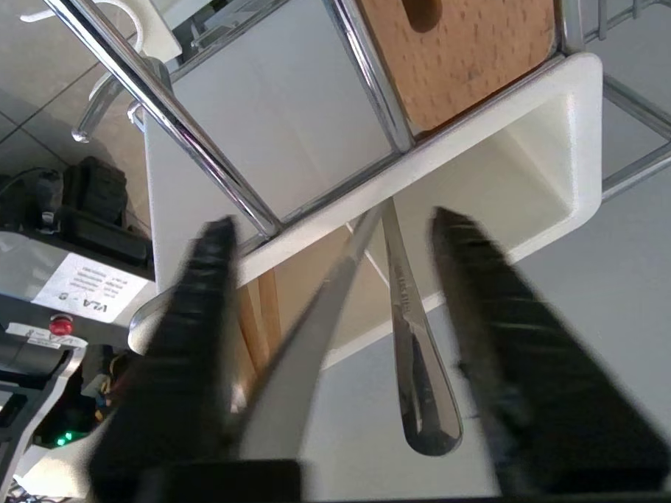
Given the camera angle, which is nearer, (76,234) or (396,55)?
(396,55)

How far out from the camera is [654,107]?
0.637ft

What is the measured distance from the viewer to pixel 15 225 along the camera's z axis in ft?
1.545

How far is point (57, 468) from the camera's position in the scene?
2.587 feet

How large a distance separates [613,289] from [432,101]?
0.109m

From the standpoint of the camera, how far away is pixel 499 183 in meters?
0.196

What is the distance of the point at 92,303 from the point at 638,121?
57.0cm

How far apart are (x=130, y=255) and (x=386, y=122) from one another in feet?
1.677

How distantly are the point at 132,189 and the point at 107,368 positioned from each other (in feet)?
0.975

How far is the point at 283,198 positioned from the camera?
0.153m

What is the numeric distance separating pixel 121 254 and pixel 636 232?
1.716ft

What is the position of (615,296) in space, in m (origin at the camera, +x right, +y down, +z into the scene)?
(0.103, 0.017, 0.185)

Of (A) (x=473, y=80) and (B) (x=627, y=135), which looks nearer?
(A) (x=473, y=80)

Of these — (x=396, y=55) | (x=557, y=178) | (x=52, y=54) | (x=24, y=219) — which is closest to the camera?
(x=396, y=55)

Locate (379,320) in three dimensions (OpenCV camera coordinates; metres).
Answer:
(0.017, 0.027, 0.189)

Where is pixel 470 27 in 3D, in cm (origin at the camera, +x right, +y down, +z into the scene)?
(3.3, -5.5, 12.0)

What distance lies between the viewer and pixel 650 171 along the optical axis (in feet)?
0.604

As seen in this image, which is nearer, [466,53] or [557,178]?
[466,53]

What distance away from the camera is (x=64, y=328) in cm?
57.7

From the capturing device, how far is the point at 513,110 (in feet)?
0.448

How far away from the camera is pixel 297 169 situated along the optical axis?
0.159 m

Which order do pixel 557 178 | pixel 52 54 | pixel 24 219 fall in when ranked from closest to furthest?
pixel 557 178 → pixel 24 219 → pixel 52 54

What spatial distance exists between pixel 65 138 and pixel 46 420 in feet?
1.531
